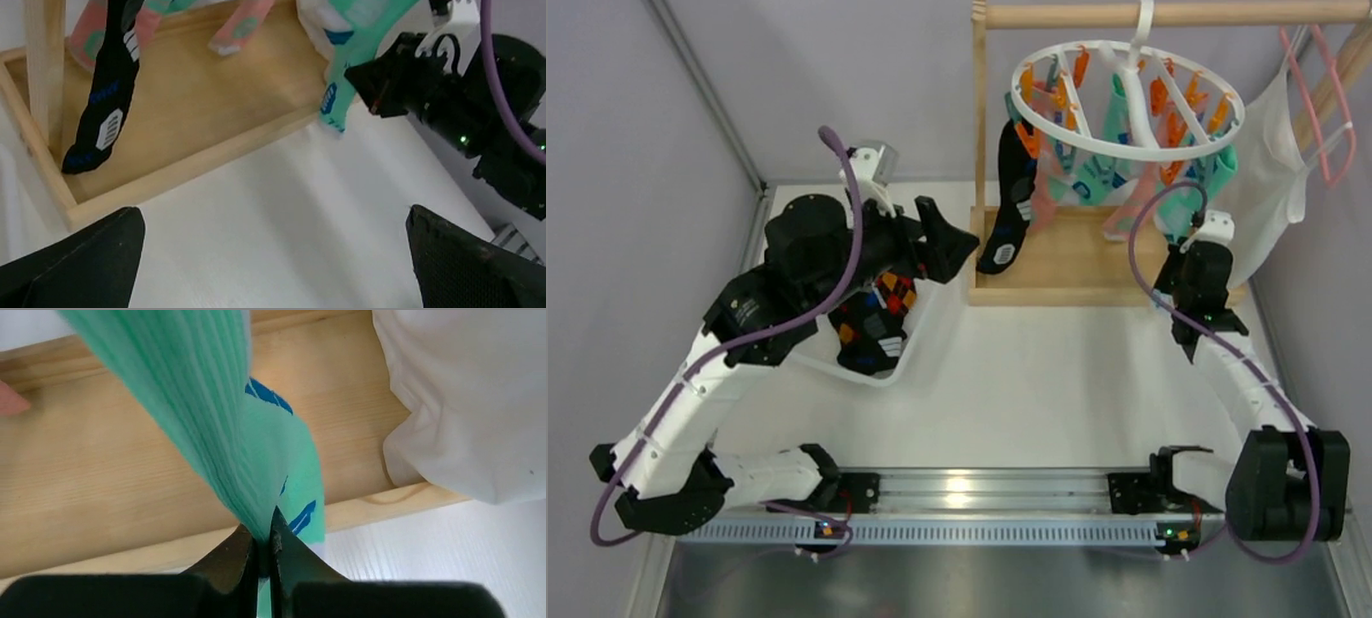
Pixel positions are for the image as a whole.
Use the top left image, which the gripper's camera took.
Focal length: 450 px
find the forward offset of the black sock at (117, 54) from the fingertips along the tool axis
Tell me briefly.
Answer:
Estimated 27.2cm.
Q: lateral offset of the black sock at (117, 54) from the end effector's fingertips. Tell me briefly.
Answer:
About 14.8cm left.
